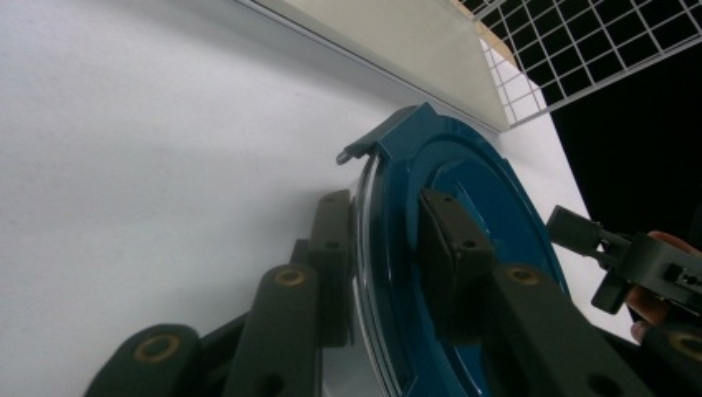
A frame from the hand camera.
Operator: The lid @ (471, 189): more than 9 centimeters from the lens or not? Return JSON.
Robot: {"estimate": true}
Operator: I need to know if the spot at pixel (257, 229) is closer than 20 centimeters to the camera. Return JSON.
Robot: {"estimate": true}
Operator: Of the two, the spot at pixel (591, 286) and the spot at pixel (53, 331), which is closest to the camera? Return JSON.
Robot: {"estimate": "spot at pixel (53, 331)"}
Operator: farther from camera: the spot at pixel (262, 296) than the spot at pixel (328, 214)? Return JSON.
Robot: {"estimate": false}
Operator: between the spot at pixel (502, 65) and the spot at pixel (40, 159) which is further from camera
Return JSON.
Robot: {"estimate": "spot at pixel (502, 65)"}
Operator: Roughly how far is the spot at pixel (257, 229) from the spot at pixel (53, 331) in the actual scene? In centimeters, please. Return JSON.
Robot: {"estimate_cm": 7.2}
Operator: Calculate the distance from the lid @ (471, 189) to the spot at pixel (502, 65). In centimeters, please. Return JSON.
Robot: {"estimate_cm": 36.4}
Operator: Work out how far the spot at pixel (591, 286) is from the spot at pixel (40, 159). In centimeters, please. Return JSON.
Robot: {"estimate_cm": 53.0}
